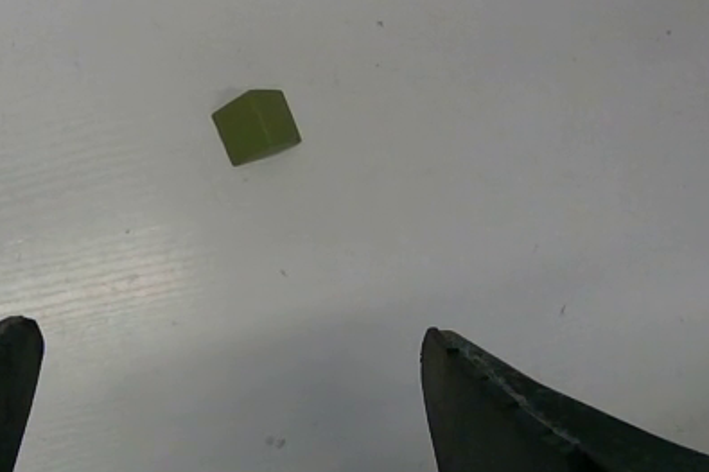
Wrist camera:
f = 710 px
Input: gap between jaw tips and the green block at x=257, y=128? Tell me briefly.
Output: The gap between the jaw tips and the green block at x=257, y=128 is about 21 cm.
